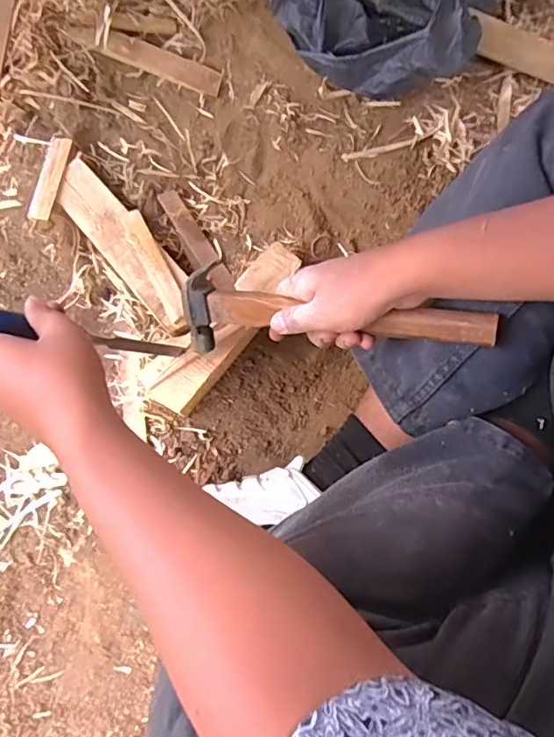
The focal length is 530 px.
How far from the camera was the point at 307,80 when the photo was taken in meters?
0.67

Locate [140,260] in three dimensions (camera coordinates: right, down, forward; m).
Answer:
(-0.150, -0.118, 0.578)

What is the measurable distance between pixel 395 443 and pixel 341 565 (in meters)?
0.16

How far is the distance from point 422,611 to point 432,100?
1.979ft

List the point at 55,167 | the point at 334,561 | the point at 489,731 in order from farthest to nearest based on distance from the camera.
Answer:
the point at 55,167, the point at 334,561, the point at 489,731

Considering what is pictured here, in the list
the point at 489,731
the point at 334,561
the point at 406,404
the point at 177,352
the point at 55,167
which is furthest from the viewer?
the point at 55,167

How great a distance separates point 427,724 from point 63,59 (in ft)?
2.47

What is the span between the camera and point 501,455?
411 mm

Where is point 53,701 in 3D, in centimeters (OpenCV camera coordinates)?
(-22.4, 33.4, 52.0)

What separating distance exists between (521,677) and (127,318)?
1.594ft

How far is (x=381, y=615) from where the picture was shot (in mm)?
304

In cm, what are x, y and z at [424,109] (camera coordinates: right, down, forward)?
(18.4, -32.4, 66.5)

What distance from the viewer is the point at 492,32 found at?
0.65 meters

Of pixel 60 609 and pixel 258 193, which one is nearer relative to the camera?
pixel 60 609

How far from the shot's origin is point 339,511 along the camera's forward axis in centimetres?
36.7

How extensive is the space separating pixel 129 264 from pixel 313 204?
22.6 centimetres

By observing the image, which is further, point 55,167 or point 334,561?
point 55,167

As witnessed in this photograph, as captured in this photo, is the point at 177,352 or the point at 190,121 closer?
the point at 177,352

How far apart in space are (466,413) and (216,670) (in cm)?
29.1

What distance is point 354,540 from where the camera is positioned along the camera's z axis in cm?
32.7

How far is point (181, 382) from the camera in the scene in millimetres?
542

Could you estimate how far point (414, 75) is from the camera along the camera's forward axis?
2.026 feet

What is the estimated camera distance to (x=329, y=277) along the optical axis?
412 mm
